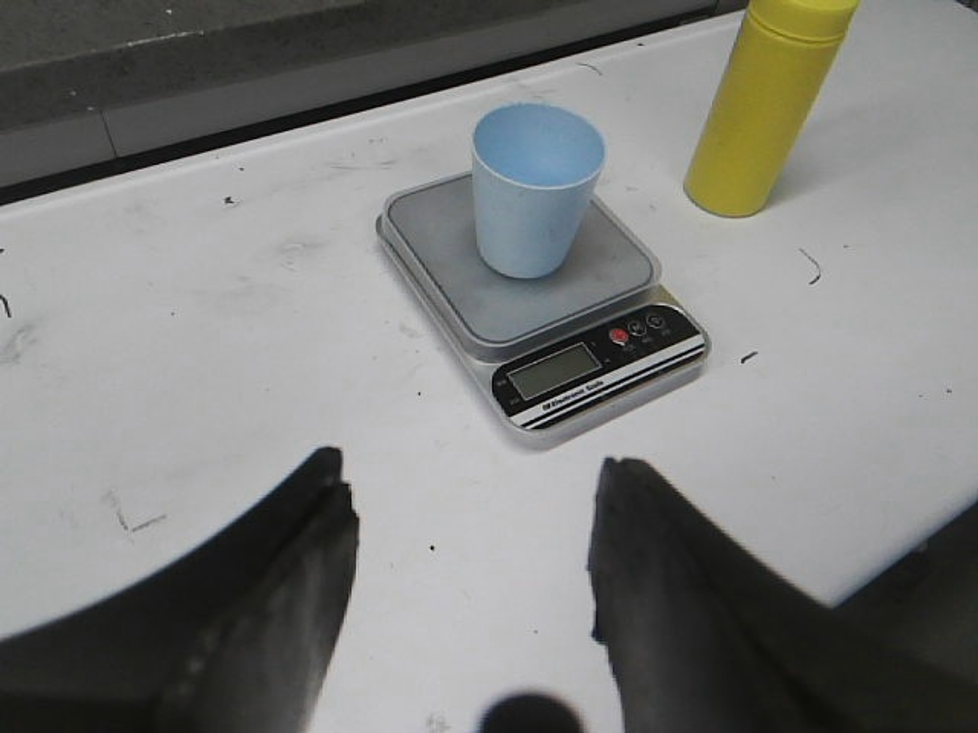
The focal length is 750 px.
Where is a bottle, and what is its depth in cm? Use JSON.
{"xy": [789, 38], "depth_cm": 46.1}
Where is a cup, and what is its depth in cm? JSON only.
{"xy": [538, 153], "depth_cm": 45.2}
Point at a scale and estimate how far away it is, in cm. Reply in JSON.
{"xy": [578, 344], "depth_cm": 45.0}
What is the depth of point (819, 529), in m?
0.409
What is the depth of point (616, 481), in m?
0.112
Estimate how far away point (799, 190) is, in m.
0.601
